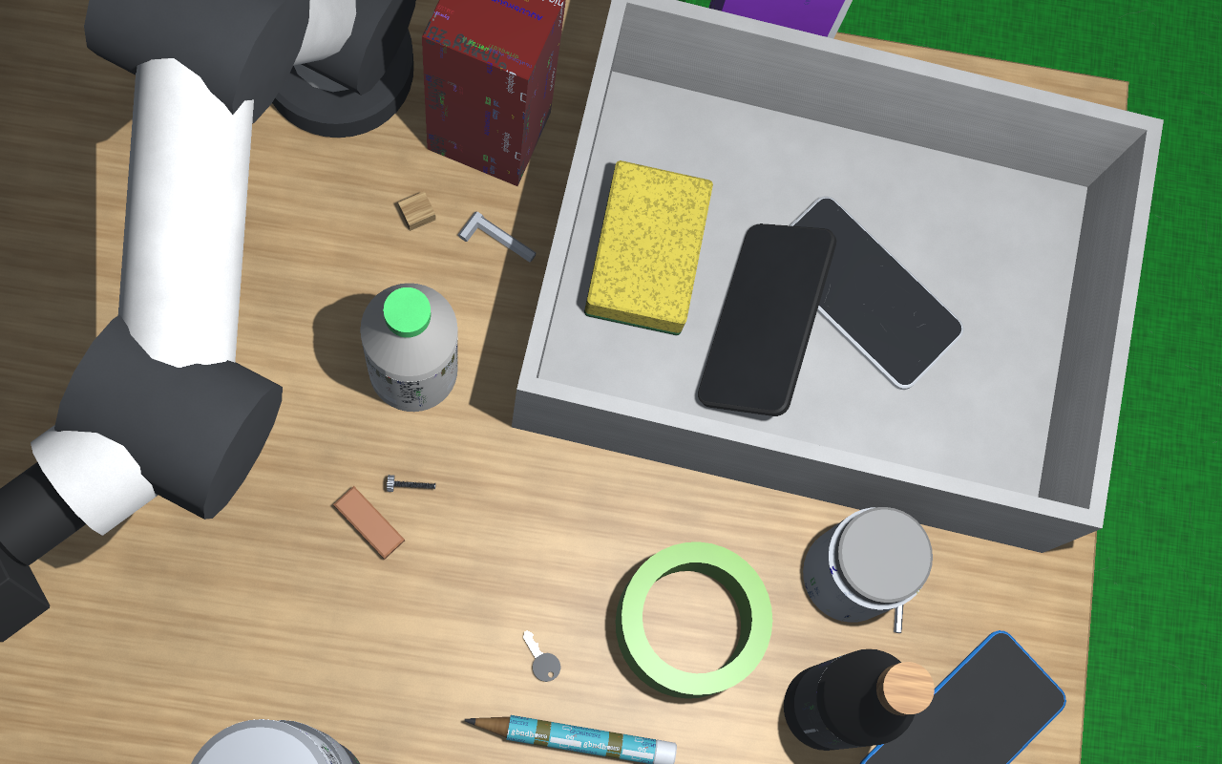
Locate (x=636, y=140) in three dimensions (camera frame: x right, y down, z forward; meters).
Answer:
(0.019, -0.183, 1.288)

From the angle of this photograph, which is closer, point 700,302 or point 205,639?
point 205,639

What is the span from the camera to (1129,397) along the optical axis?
208.8 centimetres

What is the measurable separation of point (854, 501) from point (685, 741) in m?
0.208

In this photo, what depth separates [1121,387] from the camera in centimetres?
115.1

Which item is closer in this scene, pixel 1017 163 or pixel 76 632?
pixel 76 632

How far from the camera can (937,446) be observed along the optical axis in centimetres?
125.2

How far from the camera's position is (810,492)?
121.8 centimetres

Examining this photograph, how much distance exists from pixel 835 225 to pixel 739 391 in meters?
0.158

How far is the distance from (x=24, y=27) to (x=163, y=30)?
1.318 ft

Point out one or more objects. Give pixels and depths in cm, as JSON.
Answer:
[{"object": "phone", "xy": [768, 319], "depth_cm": 123.2}]

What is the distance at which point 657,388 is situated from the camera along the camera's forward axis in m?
1.243

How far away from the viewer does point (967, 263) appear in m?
1.288

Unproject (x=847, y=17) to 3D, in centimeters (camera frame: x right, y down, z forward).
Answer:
(30.4, -46.8, 217.6)

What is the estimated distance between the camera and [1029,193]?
1.306 meters

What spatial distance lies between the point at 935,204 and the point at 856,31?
3.061 ft

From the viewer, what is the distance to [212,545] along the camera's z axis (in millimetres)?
1191
